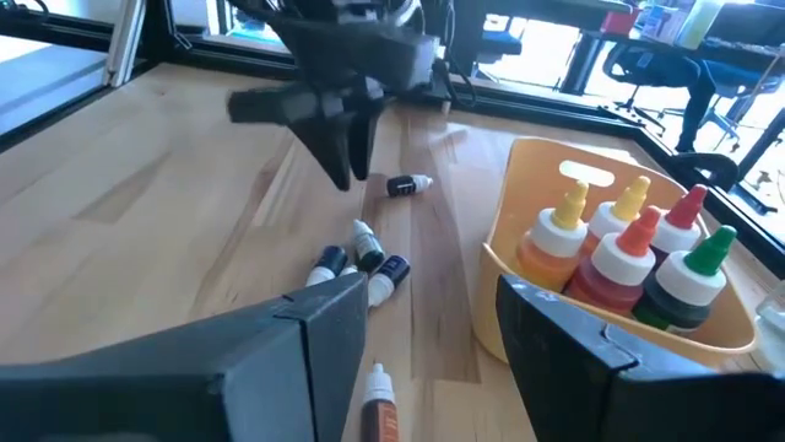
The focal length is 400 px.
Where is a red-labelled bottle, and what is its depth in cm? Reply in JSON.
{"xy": [606, 283], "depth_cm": 21.0}
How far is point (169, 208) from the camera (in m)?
0.322
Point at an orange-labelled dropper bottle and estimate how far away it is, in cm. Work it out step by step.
Position in the image: (548, 246)
Edges: (536, 221), (581, 244)
Size in the image = √((581 - 536)² + (244 - 221)²) = 51 px
True size ≈ 2.7 cm
Depth = focal length × true size / size in the image = 400 × 2.7 / 51 = 21.2 cm
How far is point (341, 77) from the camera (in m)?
0.292
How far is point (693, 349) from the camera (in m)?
0.182
